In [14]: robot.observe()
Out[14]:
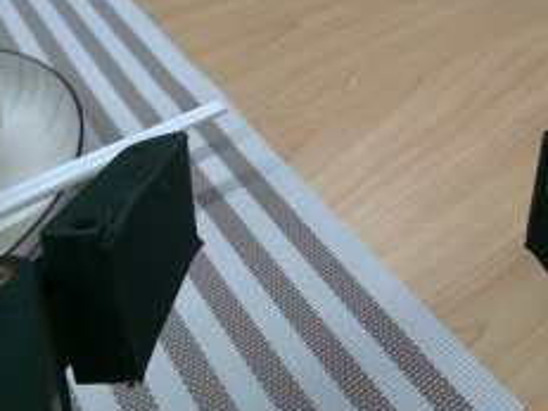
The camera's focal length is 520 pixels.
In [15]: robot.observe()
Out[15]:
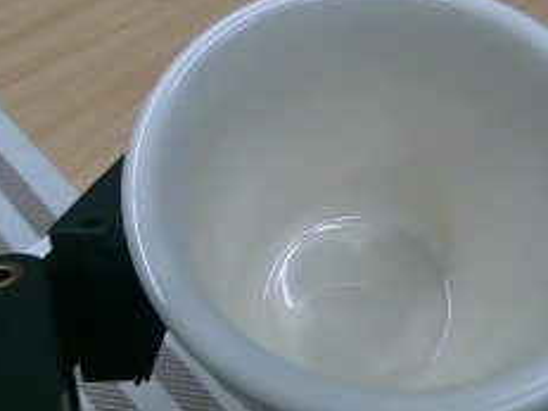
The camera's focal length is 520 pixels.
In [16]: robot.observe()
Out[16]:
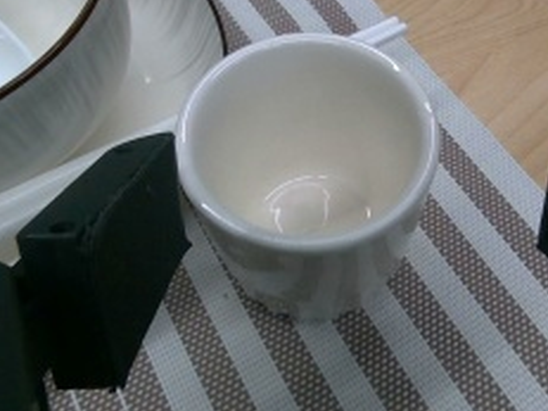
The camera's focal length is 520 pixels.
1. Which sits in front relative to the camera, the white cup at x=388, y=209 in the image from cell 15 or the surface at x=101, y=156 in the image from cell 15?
Checking the white cup at x=388, y=209 in the image from cell 15 against the surface at x=101, y=156 in the image from cell 15, the one with less depth is the white cup at x=388, y=209 in the image from cell 15.
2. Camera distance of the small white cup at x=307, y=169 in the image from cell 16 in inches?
The camera sees the small white cup at x=307, y=169 in the image from cell 16 at a depth of 7.1 in.
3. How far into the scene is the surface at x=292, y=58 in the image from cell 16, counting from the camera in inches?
The surface at x=292, y=58 in the image from cell 16 appears at a camera distance of 5.7 in.
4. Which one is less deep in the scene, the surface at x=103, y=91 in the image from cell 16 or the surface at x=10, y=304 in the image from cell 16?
Of the surface at x=103, y=91 in the image from cell 16 and the surface at x=10, y=304 in the image from cell 16, the camera is closer to the surface at x=10, y=304 in the image from cell 16.
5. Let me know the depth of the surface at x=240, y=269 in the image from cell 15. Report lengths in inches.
Along the camera's viewing axis, the surface at x=240, y=269 in the image from cell 15 is 4.4 in out.
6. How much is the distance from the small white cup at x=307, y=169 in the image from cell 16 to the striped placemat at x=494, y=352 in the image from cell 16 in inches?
Taking depth into account, the small white cup at x=307, y=169 in the image from cell 16 and the striped placemat at x=494, y=352 in the image from cell 16 are 3.4 in apart.
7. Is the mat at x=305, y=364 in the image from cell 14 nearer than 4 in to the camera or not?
no
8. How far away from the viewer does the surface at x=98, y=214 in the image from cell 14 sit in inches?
In camera coordinates, the surface at x=98, y=214 in the image from cell 14 has a depth of 3.1 in.
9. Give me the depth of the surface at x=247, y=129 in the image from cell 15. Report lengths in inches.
From where the picture was taken, the surface at x=247, y=129 in the image from cell 15 is about 3.9 in away.
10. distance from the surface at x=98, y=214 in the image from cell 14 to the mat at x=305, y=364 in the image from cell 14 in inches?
Between the surface at x=98, y=214 in the image from cell 14 and the mat at x=305, y=364 in the image from cell 14, the distance is 5.5 in.
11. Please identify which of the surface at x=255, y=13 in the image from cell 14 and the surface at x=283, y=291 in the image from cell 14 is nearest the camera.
Of the two, the surface at x=255, y=13 in the image from cell 14 and the surface at x=283, y=291 in the image from cell 14, the one nearest the camera is the surface at x=283, y=291 in the image from cell 14.
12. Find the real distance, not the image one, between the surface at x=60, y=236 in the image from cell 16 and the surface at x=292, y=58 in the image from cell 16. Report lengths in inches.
The actual distance between the surface at x=60, y=236 in the image from cell 16 and the surface at x=292, y=58 in the image from cell 16 is close to 3.7 in.
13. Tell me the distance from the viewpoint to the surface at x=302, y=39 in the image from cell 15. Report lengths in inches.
From the lens, the surface at x=302, y=39 in the image from cell 15 is about 3.7 in away.
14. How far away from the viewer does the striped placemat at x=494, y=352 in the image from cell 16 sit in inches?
Measured from the camera, the striped placemat at x=494, y=352 in the image from cell 16 is 6.3 in away.
